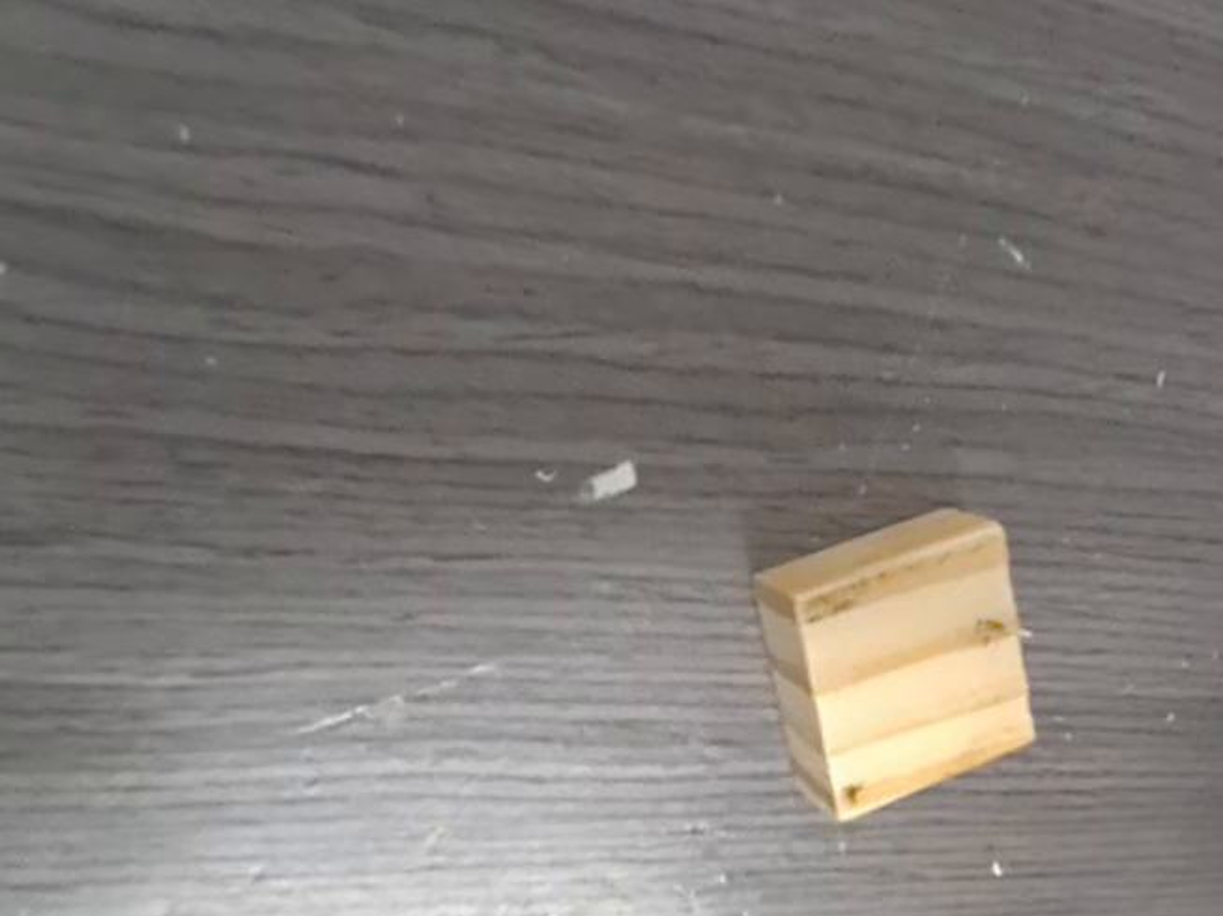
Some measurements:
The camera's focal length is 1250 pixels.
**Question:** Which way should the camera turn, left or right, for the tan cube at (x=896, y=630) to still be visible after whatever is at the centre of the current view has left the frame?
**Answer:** Right.

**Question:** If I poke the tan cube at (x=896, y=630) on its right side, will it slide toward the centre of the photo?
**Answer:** Yes.

